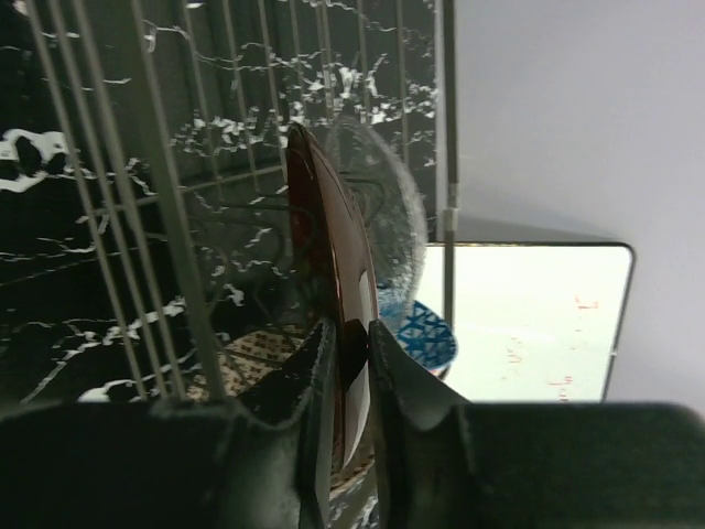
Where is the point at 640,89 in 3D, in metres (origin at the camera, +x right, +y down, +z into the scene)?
(0.321, -0.203, 0.483)

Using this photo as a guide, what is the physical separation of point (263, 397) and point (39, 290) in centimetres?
17.8

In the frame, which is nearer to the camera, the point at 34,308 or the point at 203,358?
the point at 34,308

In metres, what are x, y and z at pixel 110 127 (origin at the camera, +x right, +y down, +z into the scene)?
(-0.126, -0.073, 0.219)

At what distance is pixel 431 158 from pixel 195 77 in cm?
40.3

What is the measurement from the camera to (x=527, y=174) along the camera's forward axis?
57.2 cm

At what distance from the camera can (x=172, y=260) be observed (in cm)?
26.0

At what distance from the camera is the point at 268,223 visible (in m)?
0.325

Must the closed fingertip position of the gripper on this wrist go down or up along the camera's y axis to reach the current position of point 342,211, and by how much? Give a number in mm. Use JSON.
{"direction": "up", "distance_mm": 39}

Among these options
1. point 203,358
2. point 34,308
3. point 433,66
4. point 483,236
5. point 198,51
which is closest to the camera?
point 34,308

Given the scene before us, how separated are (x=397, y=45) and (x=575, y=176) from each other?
0.901 feet

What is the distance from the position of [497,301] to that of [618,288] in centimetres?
16.6

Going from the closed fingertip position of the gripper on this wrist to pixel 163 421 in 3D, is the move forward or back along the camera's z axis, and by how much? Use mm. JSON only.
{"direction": "back", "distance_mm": 116}

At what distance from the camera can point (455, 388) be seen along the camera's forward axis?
21.18 inches

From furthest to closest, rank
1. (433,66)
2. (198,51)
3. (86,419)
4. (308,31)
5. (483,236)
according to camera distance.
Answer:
(483,236) → (433,66) → (308,31) → (198,51) → (86,419)

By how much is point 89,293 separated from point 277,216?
150 mm

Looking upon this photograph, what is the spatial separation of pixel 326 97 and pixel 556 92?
318mm

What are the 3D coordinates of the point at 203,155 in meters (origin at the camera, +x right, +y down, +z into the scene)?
(-0.097, -0.071, 0.271)

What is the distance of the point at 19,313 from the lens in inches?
7.60

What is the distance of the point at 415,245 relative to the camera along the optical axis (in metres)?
0.261

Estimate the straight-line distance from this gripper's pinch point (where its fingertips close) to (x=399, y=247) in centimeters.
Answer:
12.1

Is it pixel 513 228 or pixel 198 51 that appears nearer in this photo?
pixel 198 51

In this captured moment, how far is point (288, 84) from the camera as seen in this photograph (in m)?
0.332

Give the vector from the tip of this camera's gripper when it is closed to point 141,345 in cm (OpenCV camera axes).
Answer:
(-12.3, 2.5, 9.9)

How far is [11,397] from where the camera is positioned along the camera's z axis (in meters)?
0.194

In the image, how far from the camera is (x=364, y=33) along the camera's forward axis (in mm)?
418

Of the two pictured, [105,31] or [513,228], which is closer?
[105,31]
